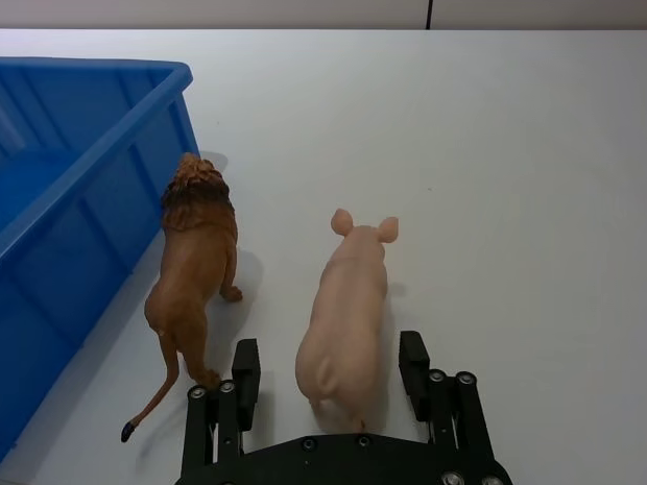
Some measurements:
From where this photo was taken, how far away is the blue box near (80,72) in inches?
Answer: 10.7
How far apart are the brown shaggy lion doll near (195,265) and the point at (284,250) in real space, point to point in inches?
Answer: 3.2
Can you tell how far the brown shaggy lion doll near (195,265) is from the camera in inches?
Answer: 6.8
